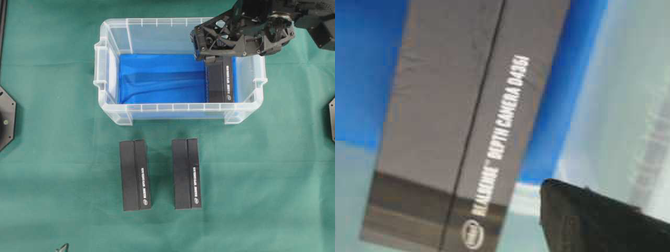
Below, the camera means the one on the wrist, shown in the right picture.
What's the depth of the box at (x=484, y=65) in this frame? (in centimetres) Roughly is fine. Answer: 26
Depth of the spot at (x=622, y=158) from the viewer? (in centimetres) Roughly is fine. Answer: 30
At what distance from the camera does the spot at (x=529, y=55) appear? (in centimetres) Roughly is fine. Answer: 26
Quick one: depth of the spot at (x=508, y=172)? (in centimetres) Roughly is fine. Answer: 27
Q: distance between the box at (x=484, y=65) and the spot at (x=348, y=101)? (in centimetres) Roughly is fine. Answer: 12
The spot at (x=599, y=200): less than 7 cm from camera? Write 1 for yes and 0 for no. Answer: 0
